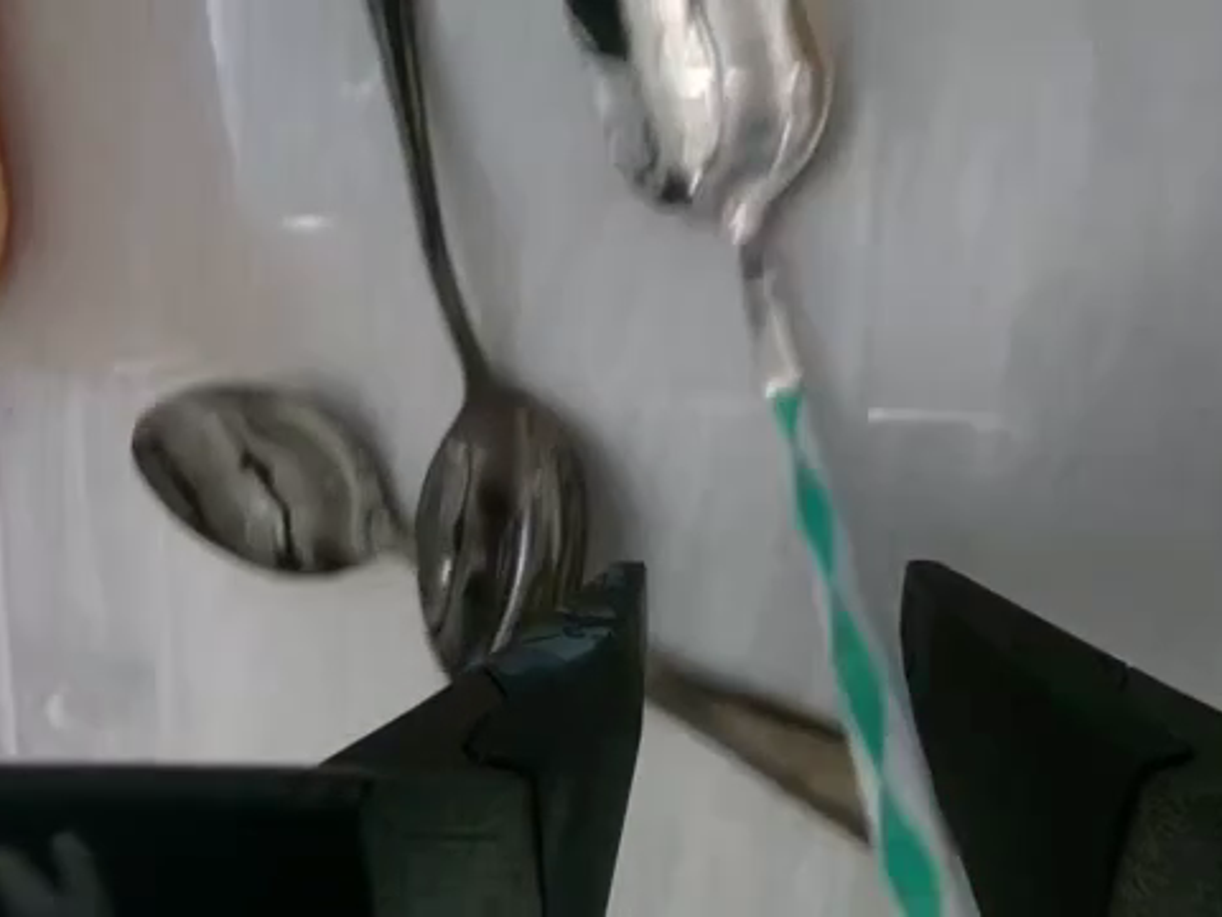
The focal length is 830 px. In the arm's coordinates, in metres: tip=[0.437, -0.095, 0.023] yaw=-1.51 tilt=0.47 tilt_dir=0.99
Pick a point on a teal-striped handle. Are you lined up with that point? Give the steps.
Teal-striped handle: at (818, 520)
Spot straight below the gripper: (809, 578)
Error right in the picture ≈ 0.002 m
Error up in the picture ≈ 0.009 m
Picture right, in the arm's axes = (cos(yaw), sin(yaw)) = (cos(-1.51), sin(-1.51)) = (0.061, -0.998)
Picture up, in the arm's axes = (-sin(yaw), cos(yaw)) = (0.998, 0.061)
Move = error right × picture right + error up × picture up = 0.002 × (0.061, -0.998) + 0.009 × (0.998, 0.061) = (0.009, -0.001) m
Target = tip + move = (0.437, -0.095) + (0.009, -0.001) = (0.446, -0.096) m
Length of the move = √(0.009² + (-0.001)²) = 0.009 m
Lined up (within 0.02 m)? 0.009 < 0.02, so yes
